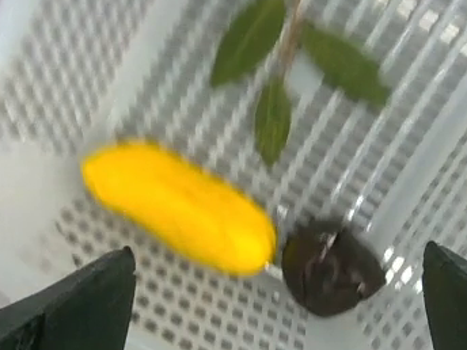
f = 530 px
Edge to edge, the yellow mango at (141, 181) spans 1.9in.
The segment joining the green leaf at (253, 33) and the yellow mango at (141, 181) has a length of 4.4in.
